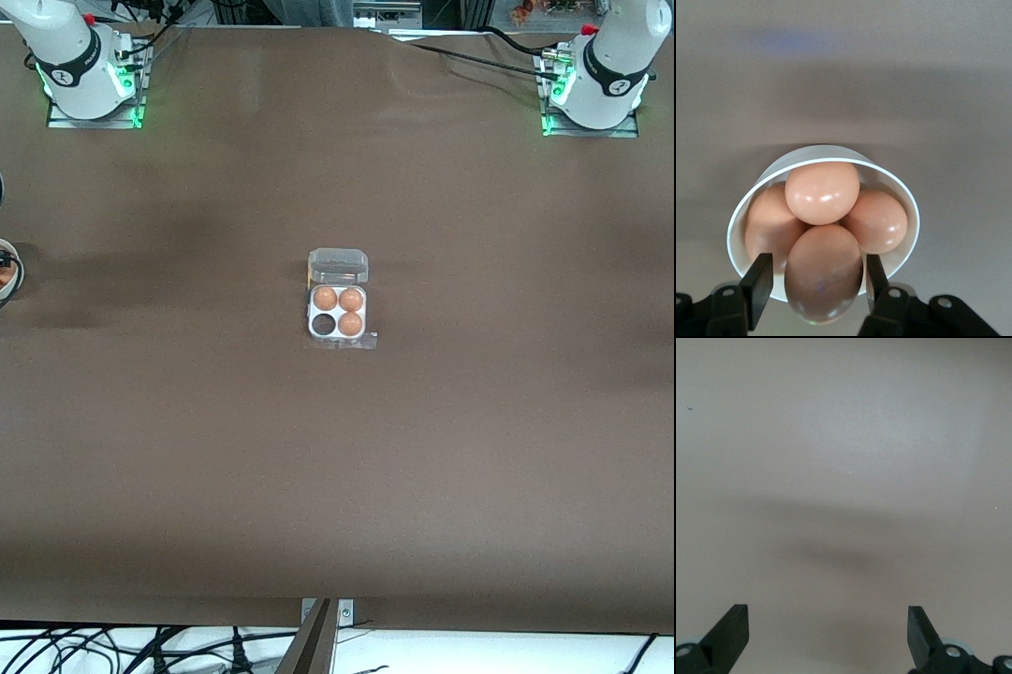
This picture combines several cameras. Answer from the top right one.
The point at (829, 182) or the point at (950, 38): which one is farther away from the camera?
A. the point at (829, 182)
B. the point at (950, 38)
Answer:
B
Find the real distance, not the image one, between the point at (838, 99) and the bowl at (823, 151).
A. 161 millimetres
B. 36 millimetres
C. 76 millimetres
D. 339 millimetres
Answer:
B
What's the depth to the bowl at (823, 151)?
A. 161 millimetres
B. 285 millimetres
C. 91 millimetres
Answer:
A
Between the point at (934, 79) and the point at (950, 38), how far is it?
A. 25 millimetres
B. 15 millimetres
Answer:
A
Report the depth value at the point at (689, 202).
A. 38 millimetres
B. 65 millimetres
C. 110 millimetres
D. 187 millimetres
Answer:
D
